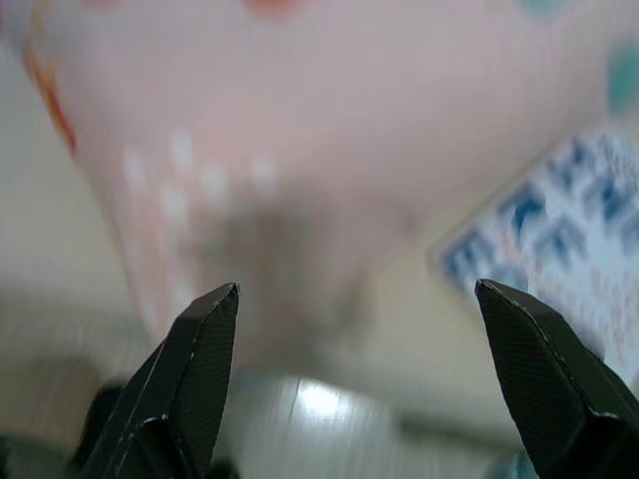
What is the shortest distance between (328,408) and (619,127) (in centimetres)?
53.1

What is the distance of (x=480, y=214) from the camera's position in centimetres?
28.6

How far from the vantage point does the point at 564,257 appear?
0.891ft

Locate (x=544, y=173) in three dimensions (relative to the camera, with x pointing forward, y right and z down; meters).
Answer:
(0.297, 0.165, -0.045)

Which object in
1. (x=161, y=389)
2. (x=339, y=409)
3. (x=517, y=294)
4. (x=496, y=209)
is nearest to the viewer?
(x=161, y=389)

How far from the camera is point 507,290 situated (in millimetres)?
102

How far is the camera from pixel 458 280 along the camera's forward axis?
282 millimetres

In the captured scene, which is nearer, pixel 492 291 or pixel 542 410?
pixel 542 410

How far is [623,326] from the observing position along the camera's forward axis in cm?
25.7

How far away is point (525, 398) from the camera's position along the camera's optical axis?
0.283ft

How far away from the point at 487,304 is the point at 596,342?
209mm

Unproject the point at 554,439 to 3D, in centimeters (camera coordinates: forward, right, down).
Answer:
(7.6, 4.4, 3.9)

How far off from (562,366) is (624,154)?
308 millimetres

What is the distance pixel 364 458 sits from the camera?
2.016 ft

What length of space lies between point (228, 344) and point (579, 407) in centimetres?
7.5

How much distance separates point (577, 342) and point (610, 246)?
24.4 centimetres

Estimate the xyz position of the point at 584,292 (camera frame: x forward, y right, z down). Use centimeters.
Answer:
(26.3, 17.3, 3.8)

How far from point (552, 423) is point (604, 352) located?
23.2cm

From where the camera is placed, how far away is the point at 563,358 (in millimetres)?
75

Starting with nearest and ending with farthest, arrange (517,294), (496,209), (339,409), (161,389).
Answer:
(161,389), (517,294), (496,209), (339,409)

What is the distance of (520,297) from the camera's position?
9.7cm

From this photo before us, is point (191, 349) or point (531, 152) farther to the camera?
point (531, 152)

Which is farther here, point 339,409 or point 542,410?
point 339,409
